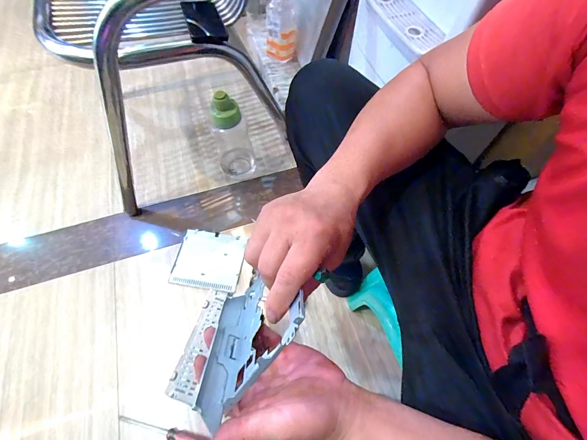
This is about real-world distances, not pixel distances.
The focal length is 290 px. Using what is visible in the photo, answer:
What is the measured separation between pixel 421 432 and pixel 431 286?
0.160m

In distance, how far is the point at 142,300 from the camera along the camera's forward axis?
758mm

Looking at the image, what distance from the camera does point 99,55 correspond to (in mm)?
520

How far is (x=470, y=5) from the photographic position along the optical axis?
36.2cm

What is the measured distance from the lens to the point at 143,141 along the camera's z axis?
37.23 inches

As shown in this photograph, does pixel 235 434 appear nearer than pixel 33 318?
Yes

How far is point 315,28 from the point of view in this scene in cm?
94.5

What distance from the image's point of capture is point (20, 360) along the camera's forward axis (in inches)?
26.68

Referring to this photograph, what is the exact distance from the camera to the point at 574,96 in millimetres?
202

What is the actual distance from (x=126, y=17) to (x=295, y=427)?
0.617 meters

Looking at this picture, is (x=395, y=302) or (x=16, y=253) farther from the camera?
(x=16, y=253)

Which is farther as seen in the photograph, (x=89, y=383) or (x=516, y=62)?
(x=89, y=383)

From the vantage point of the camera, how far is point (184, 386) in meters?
0.470

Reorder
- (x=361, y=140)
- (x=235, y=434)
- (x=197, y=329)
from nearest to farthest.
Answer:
1. (x=235, y=434)
2. (x=361, y=140)
3. (x=197, y=329)

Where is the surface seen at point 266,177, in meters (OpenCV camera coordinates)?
(-0.086, -0.134, 0.905)

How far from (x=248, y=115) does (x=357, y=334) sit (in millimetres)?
799

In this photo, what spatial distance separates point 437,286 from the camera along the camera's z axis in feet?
1.162

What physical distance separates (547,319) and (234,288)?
62.1cm

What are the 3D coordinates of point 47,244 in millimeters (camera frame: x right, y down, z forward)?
(-675, 67, 792)

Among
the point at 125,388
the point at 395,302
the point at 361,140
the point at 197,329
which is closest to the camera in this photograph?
the point at 361,140

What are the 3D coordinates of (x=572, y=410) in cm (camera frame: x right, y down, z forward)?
(21.2, 14.5, 21.9)

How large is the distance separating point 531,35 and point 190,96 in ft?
3.504

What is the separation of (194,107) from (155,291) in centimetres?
66.4
